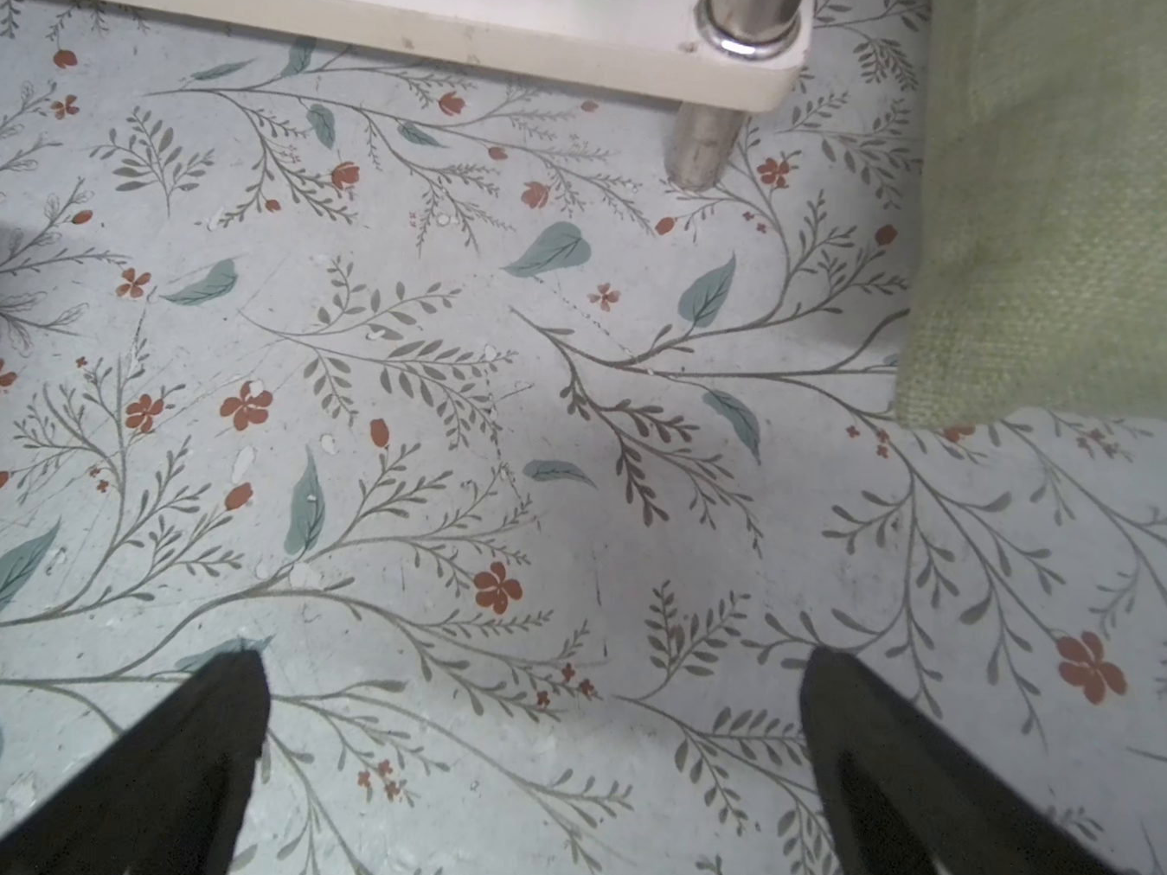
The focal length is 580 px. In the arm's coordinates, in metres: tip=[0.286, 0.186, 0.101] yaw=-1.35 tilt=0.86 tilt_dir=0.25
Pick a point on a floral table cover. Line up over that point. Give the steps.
Floral table cover: at (427, 410)
Spot straight below the gripper: (546, 660)
Gap right in the picture ≈ -0.042 m
Gap up in the picture ≈ 0.075 m
Picture right, in the arm's axes = (cos(yaw), sin(yaw)) = (cos(-1.35), sin(-1.35)) = (0.219, -0.976)
Picture up, in the arm's axes = (-sin(yaw), cos(yaw)) = (0.976, 0.219)
Move = gap right × picture right + gap up × picture up = -0.042 × (0.219, -0.976) + 0.075 × (0.976, 0.219) = (0.064, 0.057) m
Goal = tip + move = (0.286, 0.186) + (0.064, 0.057) = (0.350, 0.243) m
Distance to move = √(0.064² + 0.057²) = 0.086 m
Lined up to begin with (within 0.02 m)? 0.086 ≥ 0.02, so no
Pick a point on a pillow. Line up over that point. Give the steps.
Pillow: at (1148, 180)
Spot straight below the gripper: (546, 660)
Gap right in the picture ≈ 0.129 m
Gap up in the picture ≈ 0.091 m
Picture right, in the arm's axes = (cos(yaw), sin(yaw)) = (cos(-1.35), sin(-1.35)) = (0.219, -0.976)
Picture up, in the arm's axes = (-sin(yaw), cos(yaw)) = (0.976, 0.219)
Move = gap right × picture right + gap up × picture up = 0.129 × (0.219, -0.976) + 0.091 × (0.976, 0.219) = (0.117, -0.106) m
Goal = tip + move = (0.286, 0.186) + (0.117, -0.106) = (0.403, 0.080) m
Distance to move = √(0.117² + (-0.106)²) = 0.158 m
Lined up to begin with (within 0.02 m)? 0.158 ≥ 0.02, so no
